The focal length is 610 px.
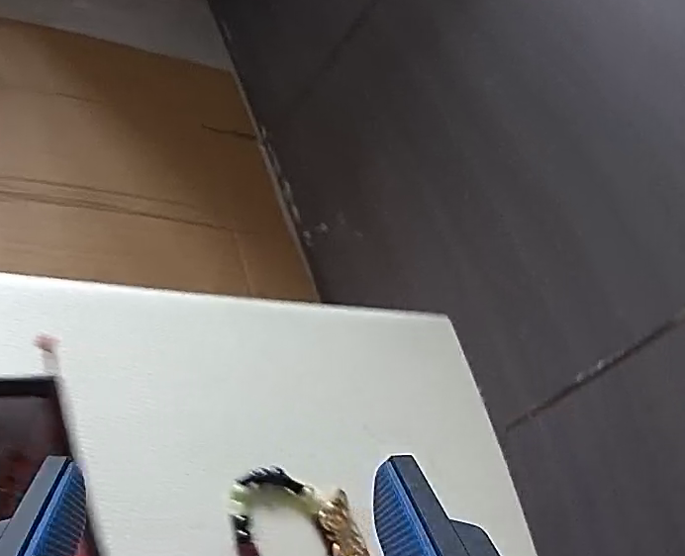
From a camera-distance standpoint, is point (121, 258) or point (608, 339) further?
point (121, 258)

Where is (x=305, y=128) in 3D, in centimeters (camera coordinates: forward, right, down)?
(114.1, -6.5, -28.6)

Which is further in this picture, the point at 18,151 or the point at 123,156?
the point at 123,156

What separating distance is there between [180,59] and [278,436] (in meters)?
1.157

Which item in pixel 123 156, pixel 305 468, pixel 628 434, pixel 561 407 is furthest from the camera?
pixel 123 156

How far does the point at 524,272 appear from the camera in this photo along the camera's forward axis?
0.774 m

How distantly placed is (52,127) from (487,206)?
696 millimetres

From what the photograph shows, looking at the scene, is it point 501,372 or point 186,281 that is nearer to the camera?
point 501,372

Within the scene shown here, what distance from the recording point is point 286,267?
105.8 centimetres

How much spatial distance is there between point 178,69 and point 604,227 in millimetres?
926

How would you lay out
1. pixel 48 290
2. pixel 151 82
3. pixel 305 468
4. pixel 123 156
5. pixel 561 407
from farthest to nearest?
1. pixel 151 82
2. pixel 123 156
3. pixel 561 407
4. pixel 305 468
5. pixel 48 290

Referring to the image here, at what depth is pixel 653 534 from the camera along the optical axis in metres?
0.589

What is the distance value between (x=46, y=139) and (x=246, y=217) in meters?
0.376

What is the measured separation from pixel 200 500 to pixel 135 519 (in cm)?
3.2

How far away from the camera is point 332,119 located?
108.6cm

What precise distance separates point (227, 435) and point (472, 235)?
63.0 cm

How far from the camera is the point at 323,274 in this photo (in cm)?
106.5

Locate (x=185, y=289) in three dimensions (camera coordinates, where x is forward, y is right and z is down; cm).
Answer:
(88.6, -23.2, 1.7)

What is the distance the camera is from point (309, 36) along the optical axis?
3.796 ft

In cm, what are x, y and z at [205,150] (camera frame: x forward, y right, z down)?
(111.3, -25.3, -24.2)

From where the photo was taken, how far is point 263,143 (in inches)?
48.56

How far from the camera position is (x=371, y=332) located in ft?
1.230

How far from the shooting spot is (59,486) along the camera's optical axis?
95mm
